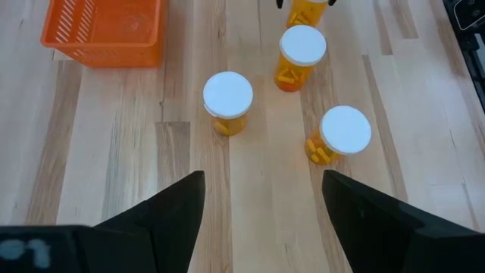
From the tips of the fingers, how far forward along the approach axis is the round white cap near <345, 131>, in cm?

10.8 centimetres.

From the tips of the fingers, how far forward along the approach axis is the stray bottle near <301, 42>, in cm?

16.5 centimetres.

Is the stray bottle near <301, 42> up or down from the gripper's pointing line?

Up.

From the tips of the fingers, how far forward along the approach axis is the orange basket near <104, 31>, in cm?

24.0 centimetres.

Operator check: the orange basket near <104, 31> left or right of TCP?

Left.

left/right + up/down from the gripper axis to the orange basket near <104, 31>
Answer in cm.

18.8 centimetres to the left, 7.8 centimetres up.

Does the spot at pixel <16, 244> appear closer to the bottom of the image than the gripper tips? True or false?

True.

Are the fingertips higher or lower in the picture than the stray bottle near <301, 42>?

Lower.

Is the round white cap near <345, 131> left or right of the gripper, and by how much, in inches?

3.1 inches to the right.

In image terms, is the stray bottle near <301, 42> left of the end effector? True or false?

False.

